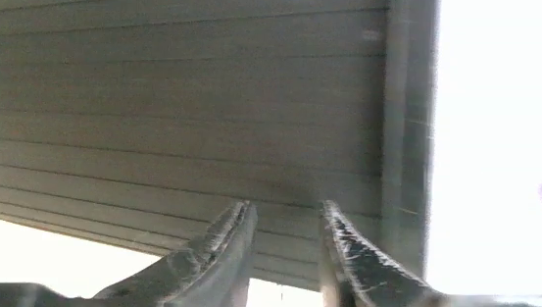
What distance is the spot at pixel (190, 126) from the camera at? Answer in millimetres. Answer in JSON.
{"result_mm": 167}
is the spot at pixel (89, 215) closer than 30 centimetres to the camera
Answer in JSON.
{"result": true}
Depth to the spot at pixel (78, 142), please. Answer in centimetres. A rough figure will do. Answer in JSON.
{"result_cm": 19}
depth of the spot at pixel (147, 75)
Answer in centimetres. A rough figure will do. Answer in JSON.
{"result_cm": 17}
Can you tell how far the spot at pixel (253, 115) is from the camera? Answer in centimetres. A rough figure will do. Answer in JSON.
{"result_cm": 15}
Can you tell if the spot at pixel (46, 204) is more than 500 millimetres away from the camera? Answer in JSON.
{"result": false}
